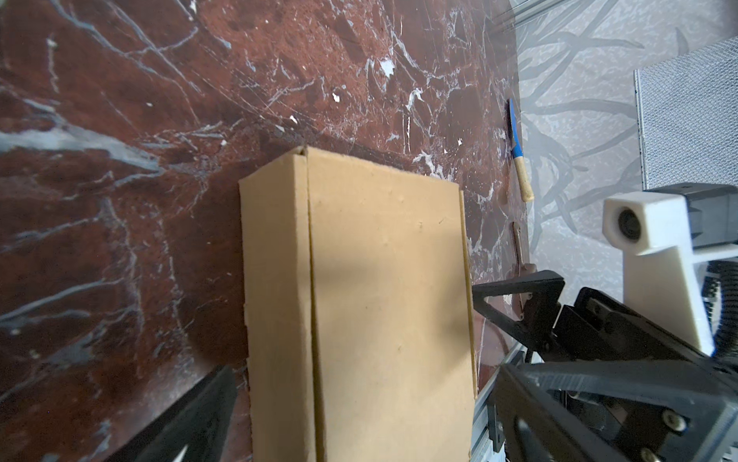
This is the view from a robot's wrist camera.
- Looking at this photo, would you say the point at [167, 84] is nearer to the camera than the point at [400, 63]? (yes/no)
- yes
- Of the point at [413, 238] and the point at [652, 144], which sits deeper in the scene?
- the point at [652, 144]
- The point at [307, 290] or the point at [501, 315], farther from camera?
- the point at [501, 315]
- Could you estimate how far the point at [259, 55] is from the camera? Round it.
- 0.14 metres
